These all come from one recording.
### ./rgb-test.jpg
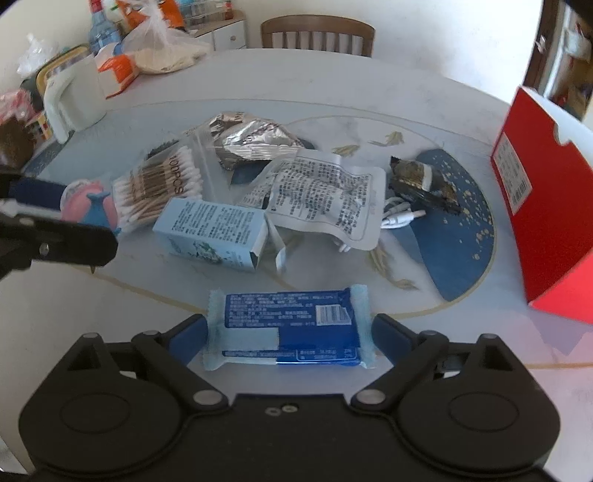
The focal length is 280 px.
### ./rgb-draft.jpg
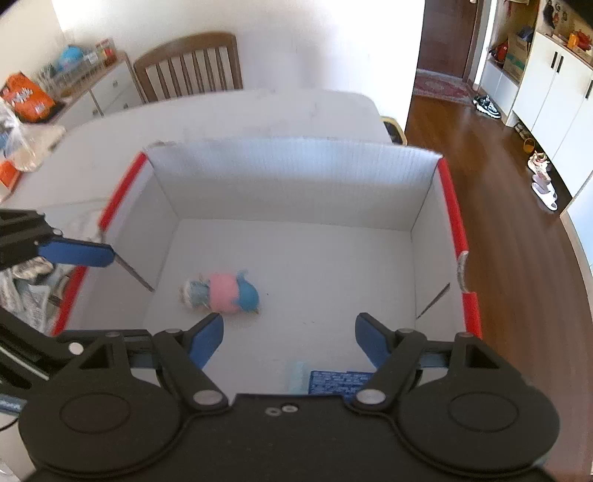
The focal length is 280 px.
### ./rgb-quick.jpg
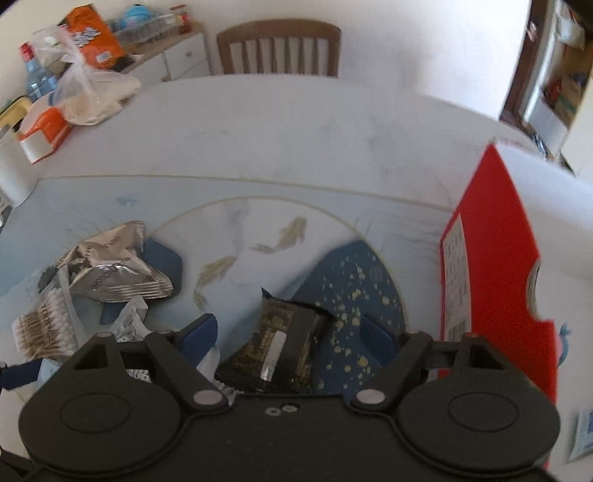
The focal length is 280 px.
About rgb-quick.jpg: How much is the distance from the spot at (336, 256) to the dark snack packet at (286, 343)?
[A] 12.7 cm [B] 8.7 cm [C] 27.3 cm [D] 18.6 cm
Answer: [B] 8.7 cm
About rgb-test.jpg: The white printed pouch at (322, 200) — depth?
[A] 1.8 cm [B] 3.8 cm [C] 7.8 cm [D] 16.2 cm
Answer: [D] 16.2 cm
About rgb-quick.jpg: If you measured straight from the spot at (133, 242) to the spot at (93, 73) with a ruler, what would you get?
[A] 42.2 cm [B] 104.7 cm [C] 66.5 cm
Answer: [A] 42.2 cm
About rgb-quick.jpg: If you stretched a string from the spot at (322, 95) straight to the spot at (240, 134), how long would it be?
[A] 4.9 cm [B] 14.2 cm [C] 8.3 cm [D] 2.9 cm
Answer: [B] 14.2 cm
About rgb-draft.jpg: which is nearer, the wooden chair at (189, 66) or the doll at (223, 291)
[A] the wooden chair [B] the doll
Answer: [B] the doll
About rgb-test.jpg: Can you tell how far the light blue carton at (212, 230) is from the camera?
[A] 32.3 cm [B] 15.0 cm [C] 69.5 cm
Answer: [B] 15.0 cm
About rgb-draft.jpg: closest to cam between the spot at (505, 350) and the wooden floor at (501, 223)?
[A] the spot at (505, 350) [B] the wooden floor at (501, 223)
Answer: [A] the spot at (505, 350)
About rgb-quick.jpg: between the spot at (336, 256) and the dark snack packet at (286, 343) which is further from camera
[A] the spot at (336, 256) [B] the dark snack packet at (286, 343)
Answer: [A] the spot at (336, 256)
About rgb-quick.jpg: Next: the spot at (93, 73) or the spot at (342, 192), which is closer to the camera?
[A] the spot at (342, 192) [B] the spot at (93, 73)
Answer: [A] the spot at (342, 192)
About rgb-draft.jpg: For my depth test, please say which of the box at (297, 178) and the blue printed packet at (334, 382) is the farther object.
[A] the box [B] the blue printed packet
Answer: [A] the box
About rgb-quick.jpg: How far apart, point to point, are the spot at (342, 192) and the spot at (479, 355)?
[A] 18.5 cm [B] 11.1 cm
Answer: [A] 18.5 cm
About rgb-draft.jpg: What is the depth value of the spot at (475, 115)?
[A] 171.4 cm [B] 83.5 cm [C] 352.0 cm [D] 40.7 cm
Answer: [A] 171.4 cm
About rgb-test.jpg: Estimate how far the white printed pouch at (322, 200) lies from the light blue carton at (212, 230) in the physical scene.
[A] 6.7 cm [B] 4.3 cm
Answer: [A] 6.7 cm
